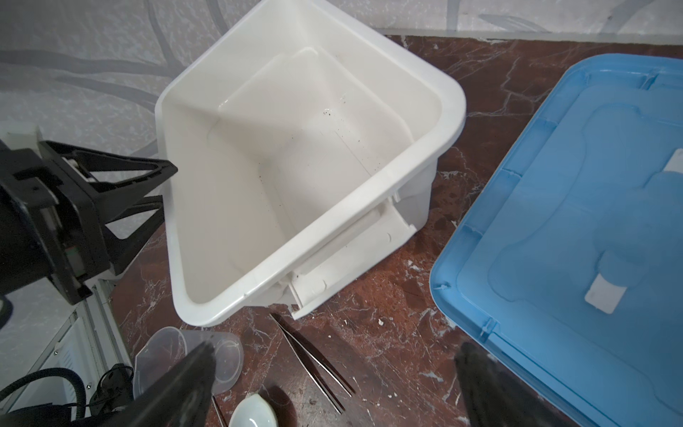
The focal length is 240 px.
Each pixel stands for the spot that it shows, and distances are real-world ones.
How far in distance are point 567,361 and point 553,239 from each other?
0.101 metres

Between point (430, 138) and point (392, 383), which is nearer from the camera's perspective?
point (430, 138)

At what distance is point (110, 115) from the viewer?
1.455 feet

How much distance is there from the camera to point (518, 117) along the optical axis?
0.992 ft

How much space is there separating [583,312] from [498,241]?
0.269 feet

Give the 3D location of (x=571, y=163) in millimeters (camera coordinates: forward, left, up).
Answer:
(255, -254, 52)

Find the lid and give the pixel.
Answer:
[573, 184]

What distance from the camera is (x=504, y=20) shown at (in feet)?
1.219

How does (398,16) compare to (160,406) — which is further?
(398,16)

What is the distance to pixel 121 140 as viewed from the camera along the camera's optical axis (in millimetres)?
470

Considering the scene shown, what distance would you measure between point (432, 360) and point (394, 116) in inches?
9.21

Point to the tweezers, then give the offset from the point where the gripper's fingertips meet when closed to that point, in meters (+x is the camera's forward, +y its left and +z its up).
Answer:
(321, 363), offset (0.189, 0.012, -0.113)

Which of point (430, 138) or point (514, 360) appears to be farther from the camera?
point (514, 360)

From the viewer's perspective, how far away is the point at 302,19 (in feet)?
1.049

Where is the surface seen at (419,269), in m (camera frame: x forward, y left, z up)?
(0.281, -0.101, -0.060)

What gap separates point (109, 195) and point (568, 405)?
37.5cm

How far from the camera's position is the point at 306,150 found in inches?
16.31

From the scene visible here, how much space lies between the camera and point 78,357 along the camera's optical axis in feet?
1.492

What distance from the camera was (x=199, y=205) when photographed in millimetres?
256
